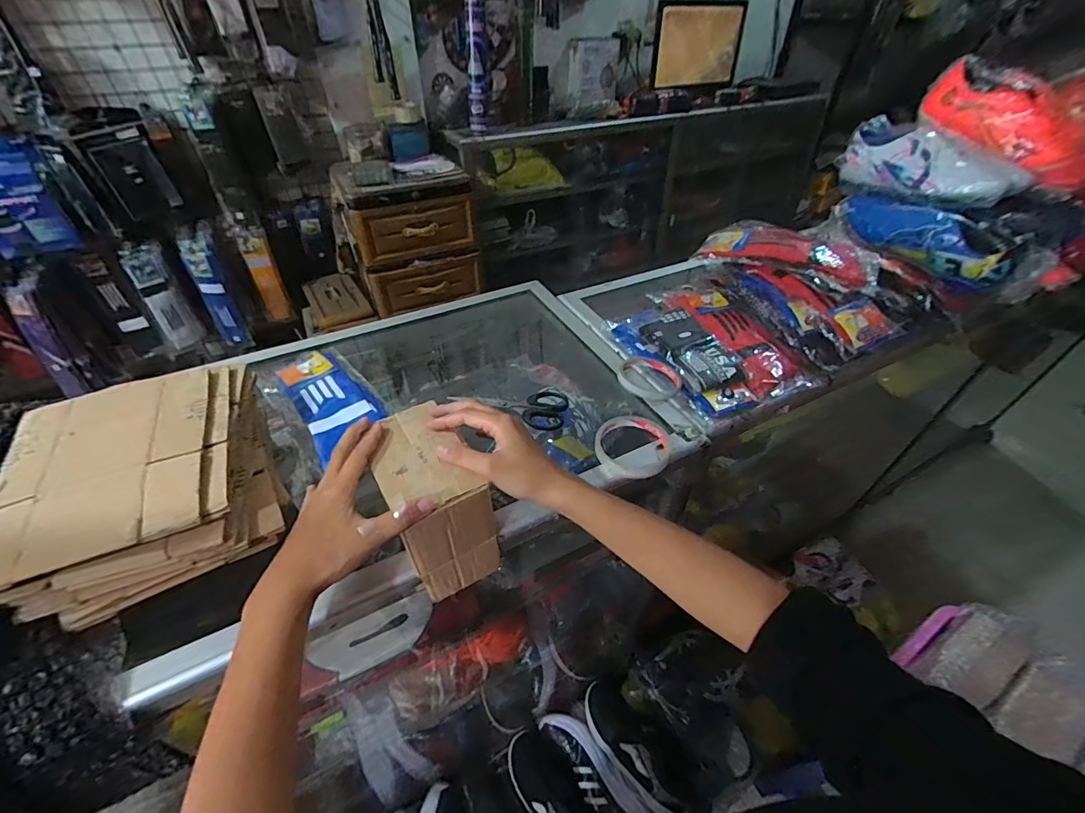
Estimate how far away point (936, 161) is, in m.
0.702
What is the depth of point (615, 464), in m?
0.517
